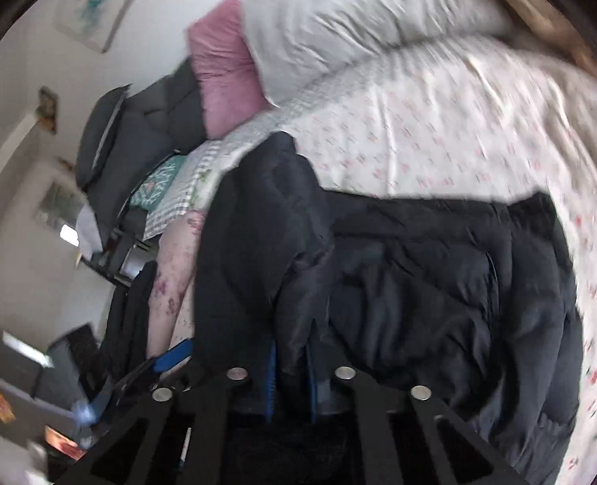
Input: Is point (303, 150) at a shallower depth than point (161, 182)?
A: No
B: Yes
Output: B
Input: Which one is farther, camera-wise: point (132, 147) or point (288, 55)?
A: point (132, 147)
B: point (288, 55)
Output: A
Input: Of the two, point (302, 335) and point (333, 161), which one is farther back?
A: point (302, 335)
B: point (333, 161)
Output: B
Input: How far off is point (183, 112) from whoever took this picture?
A: 18 in
B: 37 in
C: 76 in
Output: B
Input: How far apart are point (183, 112) and point (161, 182) in real space, point to point?
A: 8 in
B: 14 in
Output: B
Input: What's the straight distance from point (302, 335) over to point (303, 150)?
A: 8 in
B: 15 in
C: 27 in
D: 4 in
Output: B
